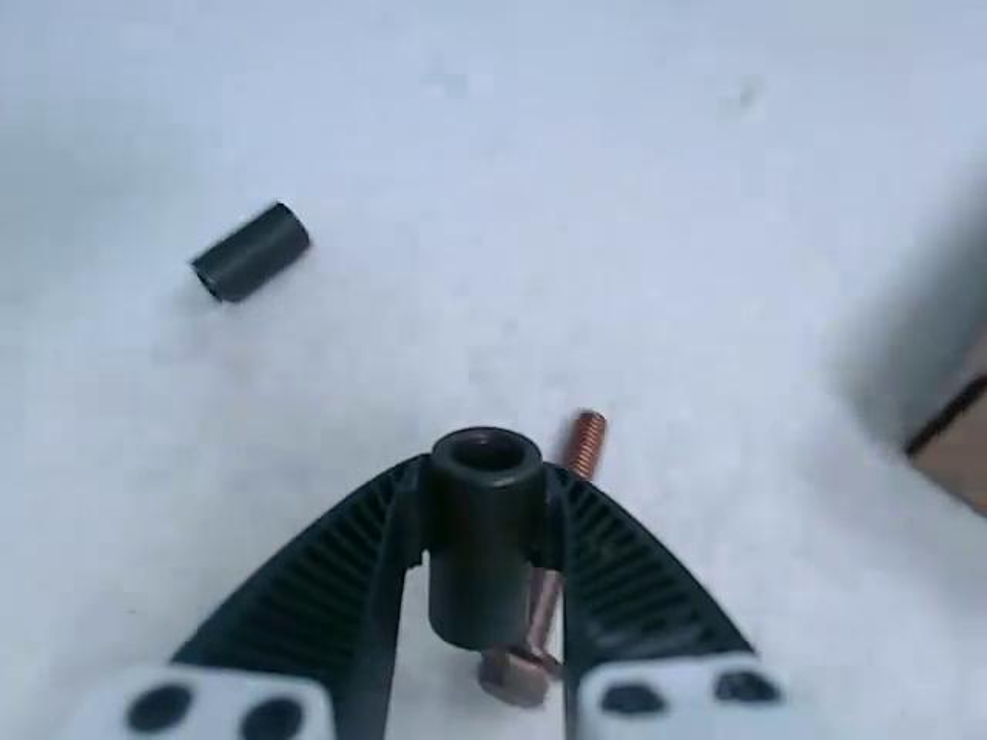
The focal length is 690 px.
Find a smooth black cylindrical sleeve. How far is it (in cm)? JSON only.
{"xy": [266, 245], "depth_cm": 21.5}
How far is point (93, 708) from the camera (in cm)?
7.1
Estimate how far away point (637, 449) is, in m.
0.190
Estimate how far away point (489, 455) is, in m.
0.122
